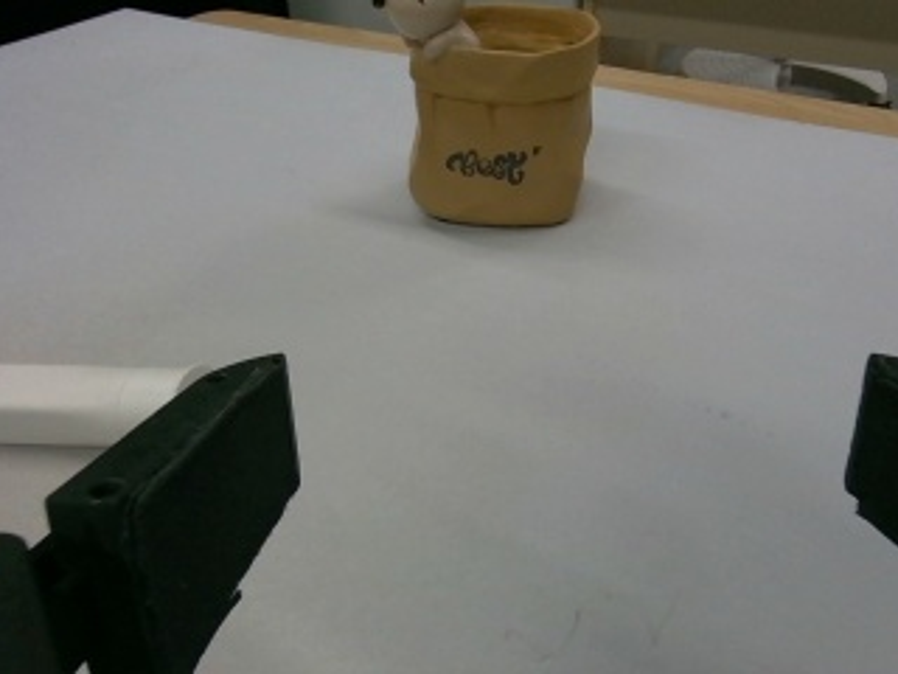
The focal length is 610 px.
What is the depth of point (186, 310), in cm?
23.7
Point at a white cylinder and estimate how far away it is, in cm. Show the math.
Pixel: (54, 405)
Opposite edges: (63, 445), (64, 367)
Size in pixels = √((64 - 63)² + (445 - 367)²) = 78 px
Physical size ≈ 2.4 cm
Distance = focal length · physical size / size in pixels = 610 · 2.4 / 78 = 18.8 cm
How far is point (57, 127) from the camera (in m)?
0.376
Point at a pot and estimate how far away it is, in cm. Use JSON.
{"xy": [500, 119], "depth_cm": 23.5}
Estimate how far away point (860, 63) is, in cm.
120.8
